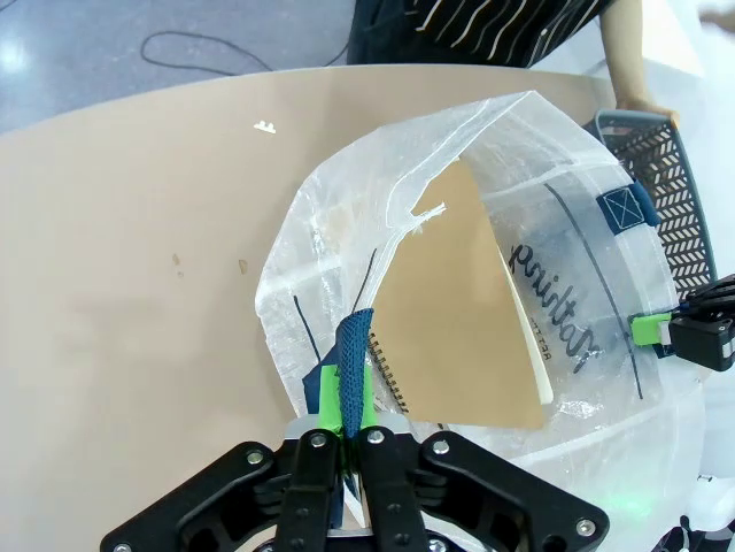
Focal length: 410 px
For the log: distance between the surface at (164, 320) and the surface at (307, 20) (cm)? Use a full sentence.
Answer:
Measured in 3D, the distance from the surface at (164, 320) to the surface at (307, 20) is 152.3 cm.
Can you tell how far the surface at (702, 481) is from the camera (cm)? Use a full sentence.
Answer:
The surface at (702, 481) is at a depth of 58.5 cm.
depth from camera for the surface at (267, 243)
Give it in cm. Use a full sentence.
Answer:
The range from the camera to the surface at (267, 243) is 36.3 cm.
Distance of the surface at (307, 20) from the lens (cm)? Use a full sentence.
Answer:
The estimated depth of the surface at (307, 20) from the camera is 136.7 cm.
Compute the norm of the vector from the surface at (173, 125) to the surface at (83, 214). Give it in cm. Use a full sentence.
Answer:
Going straight from the surface at (173, 125) to the surface at (83, 214) covers 11.9 cm.
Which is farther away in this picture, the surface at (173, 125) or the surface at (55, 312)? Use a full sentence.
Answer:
Looking at the surface at (173, 125) and the surface at (55, 312), the one further back is the surface at (173, 125).
